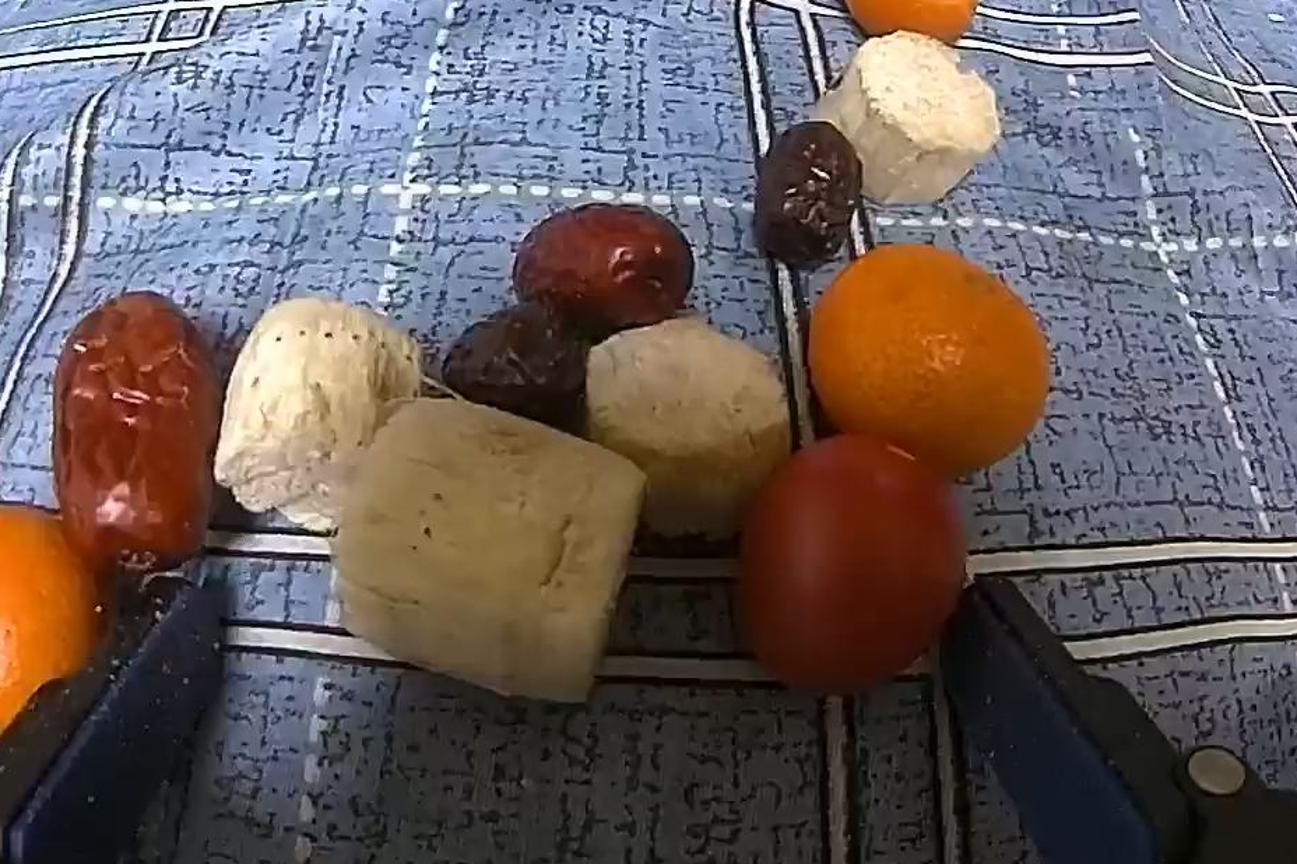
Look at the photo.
Input: Am I right that the beige cut chunk at pixel (481, 530) is wider than 7 cm? (yes/no)
Output: no
Input: Tell me the distance between the beige cut chunk at pixel (481, 530) and the tomato at pixel (853, 543). Tell me briefly.
Output: The distance is about 4.1 cm.
